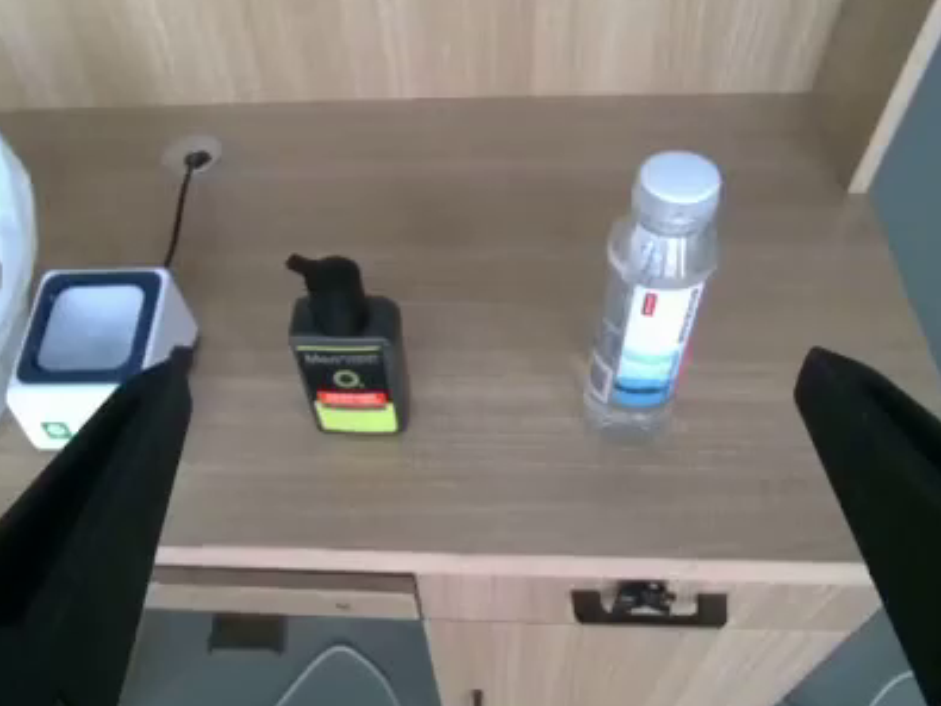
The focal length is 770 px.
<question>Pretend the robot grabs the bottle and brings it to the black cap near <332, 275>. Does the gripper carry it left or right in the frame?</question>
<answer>left</answer>
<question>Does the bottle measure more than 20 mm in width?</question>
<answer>yep</answer>
